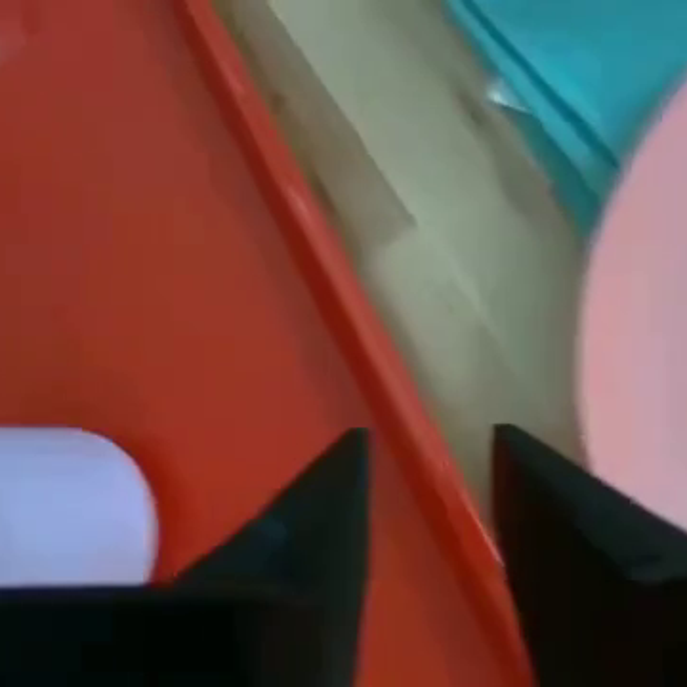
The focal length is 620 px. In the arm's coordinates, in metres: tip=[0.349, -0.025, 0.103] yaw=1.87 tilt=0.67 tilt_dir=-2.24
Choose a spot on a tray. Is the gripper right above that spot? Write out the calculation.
Tray: pixel (44, 254)
Where the gripper would land: (529, 454)
Gap right in the image ≈ -0.221 m
Gap up in the image ≈ 0.094 m
Image right, in the arm's axes = (cos(yaw), sin(yaw)) = (cos(1.87), sin(1.87)) = (-0.295, 0.956)
Image up, in the arm's axes = (-sin(yaw), cos(yaw)) = (-0.956, -0.295)
Move = gap right × image right + gap up × image up = -0.221 × (-0.295, 0.956) + 0.094 × (-0.956, -0.295) = (-0.025, -0.239) m
Goal = tip + move = (0.349, -0.025) + (-0.025, -0.239) = (0.324, -0.264) m
Distance to move = √((-0.025)² + (-0.239)²) = 0.240 m
Lined up (within 0.02 m)? 0.240 ≥ 0.02, so no
